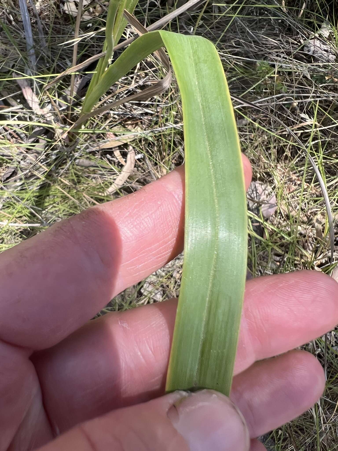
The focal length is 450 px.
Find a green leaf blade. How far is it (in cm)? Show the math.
Pixel: (201, 212)
Opposite edges: (185, 36), (220, 390)
Size in pixels = √((220 - 185)² + (390 - 36)²) = 356 px
Physical size ≈ 9.5 cm
Depth = focal length × physical size / size in pixels = 450 × 9.5 / 356 = 12.0 cm
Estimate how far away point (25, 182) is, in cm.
17.2
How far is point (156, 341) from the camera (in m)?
0.140
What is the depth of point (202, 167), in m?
0.122
